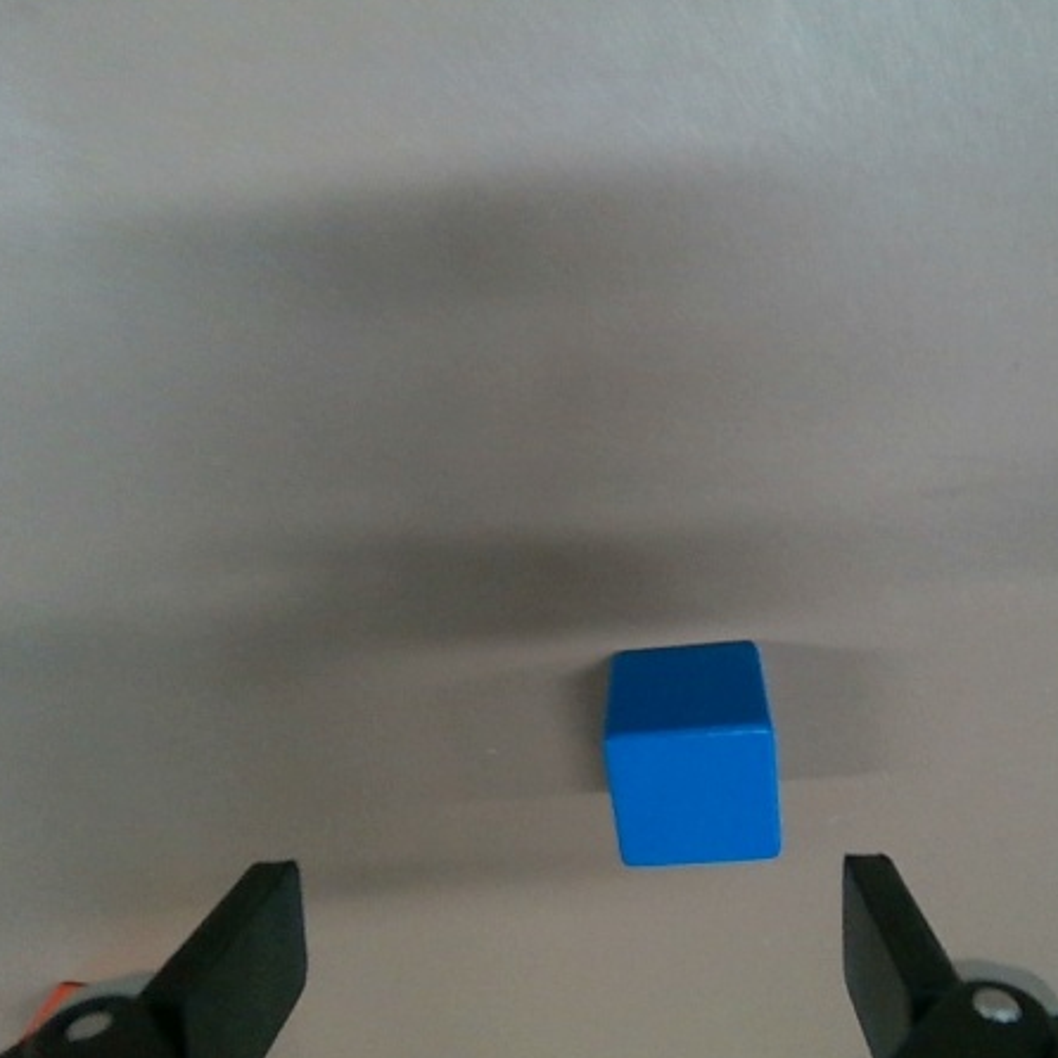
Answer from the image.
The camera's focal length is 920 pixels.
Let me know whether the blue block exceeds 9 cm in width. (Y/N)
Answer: N
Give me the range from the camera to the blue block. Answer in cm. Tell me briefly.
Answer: Looking through the camera, the blue block is about 26.3 cm away.
